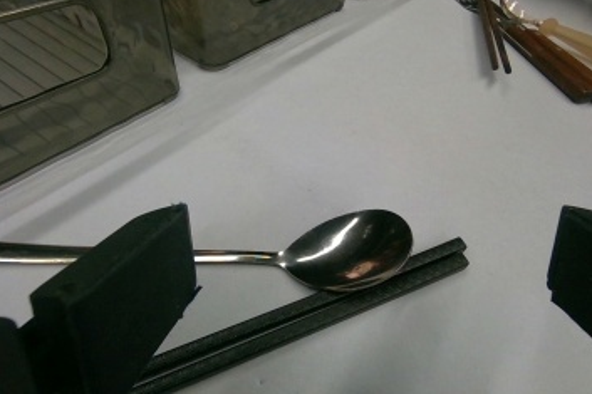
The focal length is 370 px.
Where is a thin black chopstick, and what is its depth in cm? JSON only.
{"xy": [202, 357], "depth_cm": 12.1}
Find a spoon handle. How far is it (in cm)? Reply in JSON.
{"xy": [9, 254], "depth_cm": 13.5}
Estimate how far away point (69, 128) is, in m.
0.161
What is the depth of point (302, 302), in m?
0.138
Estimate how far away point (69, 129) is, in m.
0.162
